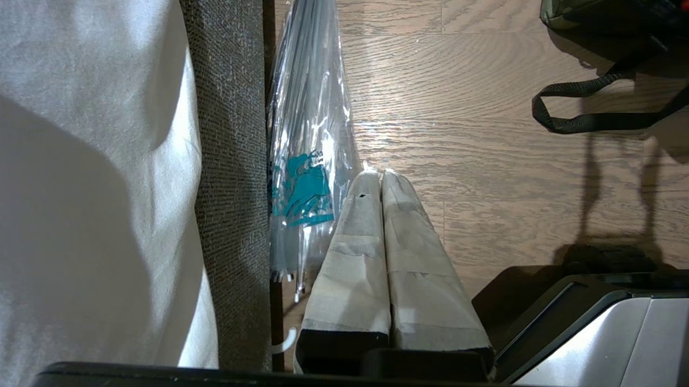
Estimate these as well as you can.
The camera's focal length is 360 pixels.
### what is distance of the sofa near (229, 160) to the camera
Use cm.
32 centimetres

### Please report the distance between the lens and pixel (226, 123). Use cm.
31 centimetres

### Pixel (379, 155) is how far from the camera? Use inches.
22 inches

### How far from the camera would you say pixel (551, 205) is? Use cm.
55 centimetres

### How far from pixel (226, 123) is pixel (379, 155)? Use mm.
296 millimetres

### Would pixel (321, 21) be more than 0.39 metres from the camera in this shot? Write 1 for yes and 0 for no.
1

